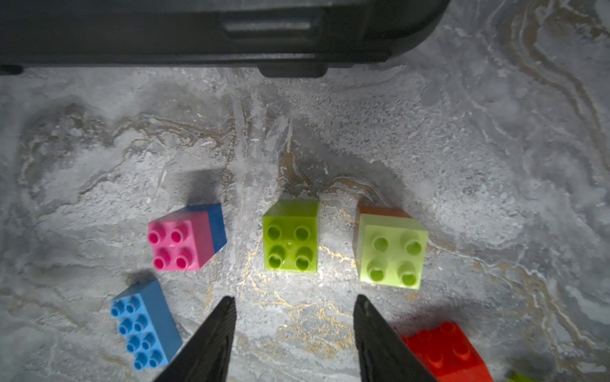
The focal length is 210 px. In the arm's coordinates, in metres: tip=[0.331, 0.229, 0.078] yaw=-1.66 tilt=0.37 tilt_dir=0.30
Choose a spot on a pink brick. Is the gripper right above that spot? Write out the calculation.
Pink brick: pixel (179, 234)
Where the gripper would land: (304, 276)
Offset right in the picture: about -0.080 m
Offset up in the picture: about 0.018 m
Picture right, in the arm's axes = (cos(yaw), sin(yaw)) = (cos(-1.66), sin(-1.66)) = (-0.089, -0.996)
Picture up, in the arm's axes = (-sin(yaw), cos(yaw)) = (0.996, -0.089)
Move = offset right * picture right + offset up * picture up = -0.080 * (-0.089, -0.996) + 0.018 * (0.996, -0.089) = (0.025, 0.078) m
New position = tip + move = (0.331, 0.229) + (0.025, 0.078) = (0.356, 0.307) m
Distance to move = sqrt(0.025^2 + 0.078^2) = 0.082 m
Lined up (within 0.02 m)? 0.082 >= 0.02, so no
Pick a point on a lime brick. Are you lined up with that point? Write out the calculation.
Lime brick: pixel (291, 219)
Where the gripper would land: (304, 276)
Offset right in the picture: about -0.009 m
Offset up in the picture: about 0.030 m
Picture right, in the arm's axes = (cos(yaw), sin(yaw)) = (cos(-1.66), sin(-1.66)) = (-0.089, -0.996)
Picture up, in the arm's axes = (-sin(yaw), cos(yaw)) = (0.996, -0.089)
Move = offset right * picture right + offset up * picture up = -0.009 * (-0.089, -0.996) + 0.030 * (0.996, -0.089) = (0.031, 0.006) m
New position = tip + move = (0.331, 0.229) + (0.031, 0.006) = (0.362, 0.235) m
Distance to move = sqrt(0.031^2 + 0.006^2) = 0.032 m
Lined up (within 0.02 m)? 0.032 >= 0.02, so no
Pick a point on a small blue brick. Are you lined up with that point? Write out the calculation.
Small blue brick: pixel (140, 311)
Where the gripper would land: (304, 276)
Offset right in the picture: about -0.139 m
Offset up in the picture: about -0.056 m
Picture right, in the arm's axes = (cos(yaw), sin(yaw)) = (cos(-1.66), sin(-1.66)) = (-0.089, -0.996)
Picture up, in the arm's axes = (-sin(yaw), cos(yaw)) = (0.996, -0.089)
Move = offset right * picture right + offset up * picture up = -0.139 * (-0.089, -0.996) + (-0.056) * (0.996, -0.089) = (-0.043, 0.143) m
New position = tip + move = (0.331, 0.229) + (-0.043, 0.143) = (0.288, 0.372) m
Distance to move = sqrt((-0.043)^2 + 0.143^2) = 0.149 m
Lined up (within 0.02 m)? 0.149 >= 0.02, so no
